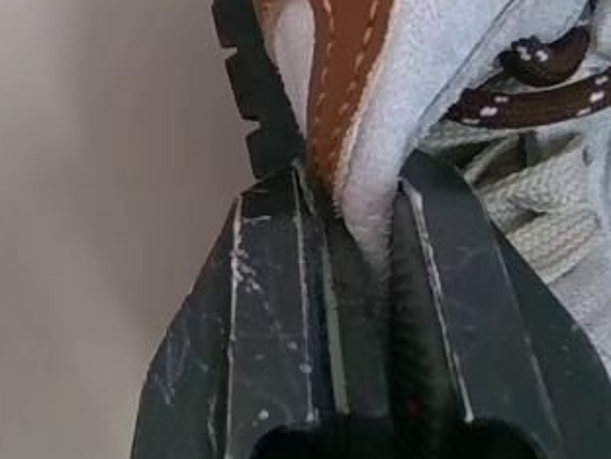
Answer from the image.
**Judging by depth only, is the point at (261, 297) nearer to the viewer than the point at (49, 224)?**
Yes

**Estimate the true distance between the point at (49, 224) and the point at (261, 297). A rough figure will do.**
0.06 meters

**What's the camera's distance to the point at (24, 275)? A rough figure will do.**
0.11 meters

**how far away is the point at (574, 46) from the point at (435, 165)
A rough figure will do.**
0.02 meters

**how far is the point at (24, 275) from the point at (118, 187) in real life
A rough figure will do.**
0.02 meters

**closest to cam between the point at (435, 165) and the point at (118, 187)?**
The point at (435, 165)

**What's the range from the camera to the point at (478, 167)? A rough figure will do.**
0.10 meters

